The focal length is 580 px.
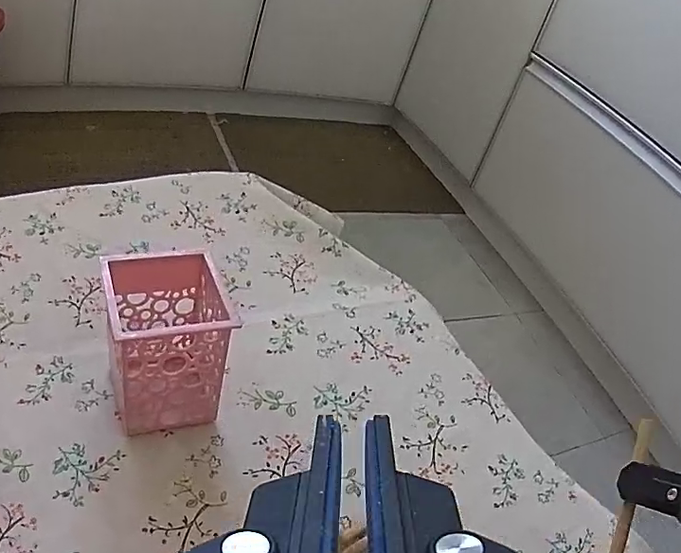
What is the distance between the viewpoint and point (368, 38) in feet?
4.31

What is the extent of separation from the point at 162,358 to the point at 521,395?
707 millimetres

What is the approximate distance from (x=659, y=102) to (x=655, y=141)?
6.3cm

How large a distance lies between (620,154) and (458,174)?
18.36 inches

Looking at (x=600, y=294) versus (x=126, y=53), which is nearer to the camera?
(x=600, y=294)

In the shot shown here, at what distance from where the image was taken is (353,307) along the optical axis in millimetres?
544

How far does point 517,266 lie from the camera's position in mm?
1151

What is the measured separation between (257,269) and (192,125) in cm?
83.4

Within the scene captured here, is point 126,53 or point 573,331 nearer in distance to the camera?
point 573,331

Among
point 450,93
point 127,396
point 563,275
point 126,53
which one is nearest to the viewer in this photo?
point 127,396

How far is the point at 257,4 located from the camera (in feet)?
3.79

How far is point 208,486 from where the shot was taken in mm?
364

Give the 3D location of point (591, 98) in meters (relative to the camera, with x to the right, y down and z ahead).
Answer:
(0.430, -0.310, 0.908)

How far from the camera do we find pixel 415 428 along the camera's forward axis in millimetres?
450

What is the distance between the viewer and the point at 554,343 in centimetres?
103.4

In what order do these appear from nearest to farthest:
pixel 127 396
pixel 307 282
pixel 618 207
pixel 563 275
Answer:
pixel 127 396, pixel 307 282, pixel 618 207, pixel 563 275

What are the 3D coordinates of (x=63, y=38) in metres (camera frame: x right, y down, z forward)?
(-0.573, -0.493, 1.039)

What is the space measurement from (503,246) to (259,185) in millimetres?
704

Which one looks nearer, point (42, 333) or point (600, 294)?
point (42, 333)

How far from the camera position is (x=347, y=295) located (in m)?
0.56

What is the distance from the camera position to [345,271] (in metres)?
0.58

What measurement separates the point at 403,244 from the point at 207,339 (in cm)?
82.5

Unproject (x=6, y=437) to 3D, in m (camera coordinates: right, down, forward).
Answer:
(-0.228, 0.108, 0.339)
